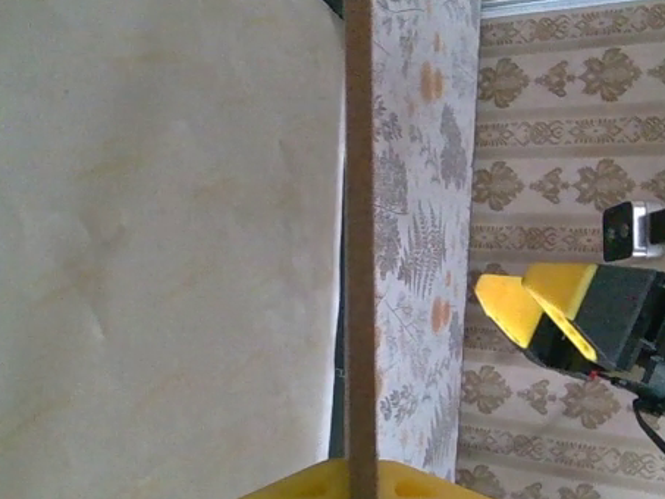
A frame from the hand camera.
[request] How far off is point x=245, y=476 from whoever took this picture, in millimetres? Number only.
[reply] 293
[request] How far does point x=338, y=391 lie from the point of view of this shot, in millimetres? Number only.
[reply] 391
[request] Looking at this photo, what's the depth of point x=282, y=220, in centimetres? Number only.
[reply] 31.8
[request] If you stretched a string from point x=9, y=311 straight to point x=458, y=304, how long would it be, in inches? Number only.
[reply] 23.1
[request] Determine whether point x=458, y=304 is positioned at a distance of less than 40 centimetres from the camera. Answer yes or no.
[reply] no
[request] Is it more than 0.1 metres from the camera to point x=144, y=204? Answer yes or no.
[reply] yes
